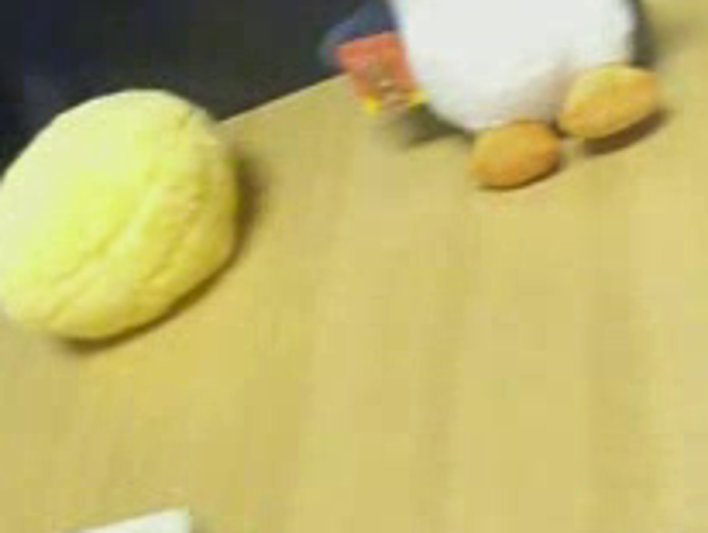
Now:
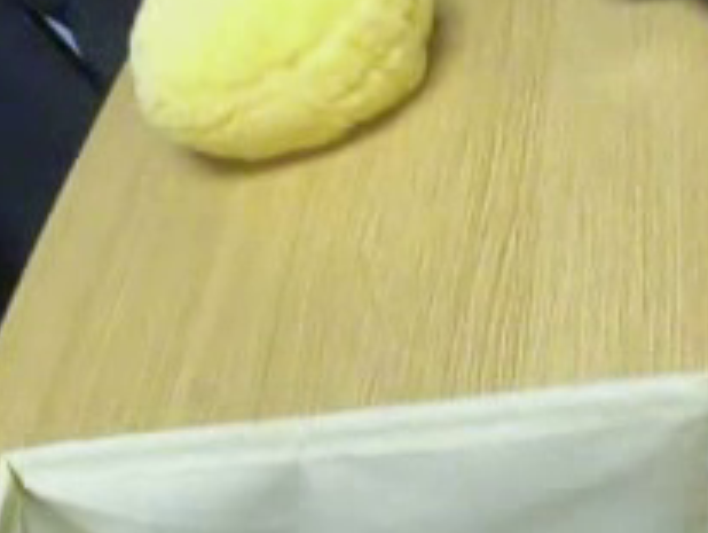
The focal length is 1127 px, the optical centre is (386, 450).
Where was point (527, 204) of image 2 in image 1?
[303, 353]
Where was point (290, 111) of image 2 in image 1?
[110, 295]
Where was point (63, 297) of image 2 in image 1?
out of view
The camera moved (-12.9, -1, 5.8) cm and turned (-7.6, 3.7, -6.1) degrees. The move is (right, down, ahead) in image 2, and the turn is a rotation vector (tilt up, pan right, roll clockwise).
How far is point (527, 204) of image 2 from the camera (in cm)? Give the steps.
Match in image 1: (303, 353)
Lens distortion: too large to triangulate
Depth by eye ≈ 48.5 cm
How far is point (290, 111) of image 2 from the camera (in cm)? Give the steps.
Match in image 1: (110, 295)
Lens distortion: too large to triangulate
Depth by eye ≈ 50.8 cm
